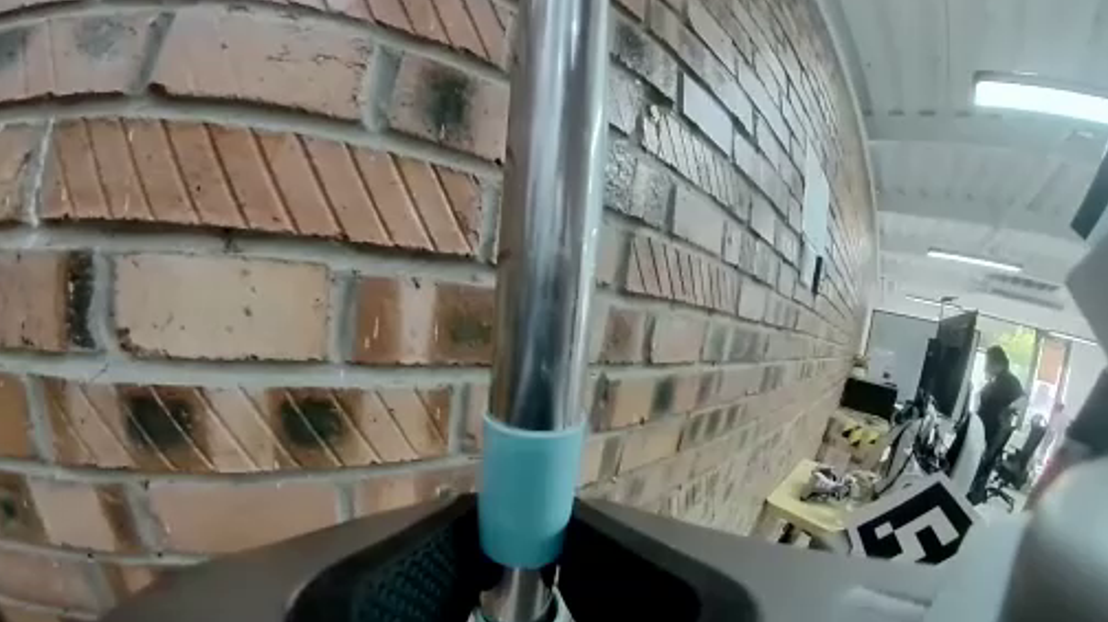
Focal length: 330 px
Grasp planning: width of the teal grip at (x=526, y=467)?
(1) 3.7 centimetres (2) 2.3 centimetres
Answer: 2
the depth at the shiny metal pole?
(1) 6.4 centimetres (2) 13.5 centimetres
Answer: 1
